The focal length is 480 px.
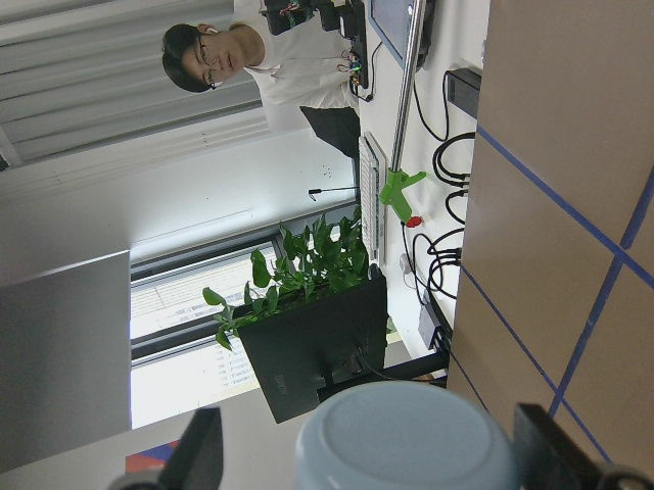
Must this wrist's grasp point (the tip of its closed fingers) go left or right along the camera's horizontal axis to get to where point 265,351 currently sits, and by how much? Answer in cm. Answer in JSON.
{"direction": "left", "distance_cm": 14.4}

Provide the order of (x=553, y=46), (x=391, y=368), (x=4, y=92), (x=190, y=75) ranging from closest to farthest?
(x=553, y=46), (x=391, y=368), (x=190, y=75), (x=4, y=92)

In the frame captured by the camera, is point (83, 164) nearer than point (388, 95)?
No

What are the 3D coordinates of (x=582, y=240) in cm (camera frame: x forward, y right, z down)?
(44.9, 24.0, -0.4)

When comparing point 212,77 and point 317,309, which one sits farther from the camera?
point 212,77

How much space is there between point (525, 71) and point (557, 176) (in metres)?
0.105

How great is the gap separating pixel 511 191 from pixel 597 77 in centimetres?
18.1

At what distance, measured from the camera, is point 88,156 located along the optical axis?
130.18 inches

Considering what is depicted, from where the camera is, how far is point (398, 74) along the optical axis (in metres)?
0.944

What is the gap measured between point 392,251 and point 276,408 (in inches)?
20.63

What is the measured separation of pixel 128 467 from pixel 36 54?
8.123 ft

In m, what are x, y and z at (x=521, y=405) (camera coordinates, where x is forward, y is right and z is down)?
(0.141, 0.057, 0.048)

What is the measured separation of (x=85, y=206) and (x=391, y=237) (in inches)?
117.15

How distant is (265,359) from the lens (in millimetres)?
1008

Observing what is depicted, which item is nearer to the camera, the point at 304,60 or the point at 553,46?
the point at 553,46

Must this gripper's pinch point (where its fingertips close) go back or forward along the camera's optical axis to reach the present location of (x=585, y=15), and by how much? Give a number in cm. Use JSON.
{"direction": "forward", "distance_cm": 20.9}

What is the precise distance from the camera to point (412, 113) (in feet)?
3.092

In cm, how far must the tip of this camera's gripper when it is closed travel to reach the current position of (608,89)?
34.4

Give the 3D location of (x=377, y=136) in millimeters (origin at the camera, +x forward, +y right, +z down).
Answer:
(1186, 121, -272)

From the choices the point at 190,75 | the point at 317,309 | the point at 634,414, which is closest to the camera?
the point at 634,414

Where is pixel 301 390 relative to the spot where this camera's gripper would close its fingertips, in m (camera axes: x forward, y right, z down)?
(0.986, -0.077, 0.293)

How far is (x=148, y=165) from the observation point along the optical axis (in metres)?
3.473

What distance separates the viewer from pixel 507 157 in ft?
1.742

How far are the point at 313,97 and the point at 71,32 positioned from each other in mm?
2134

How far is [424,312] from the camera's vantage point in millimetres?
1155

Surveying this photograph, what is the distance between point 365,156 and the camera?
4.066ft

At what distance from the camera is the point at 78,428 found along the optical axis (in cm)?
268.1
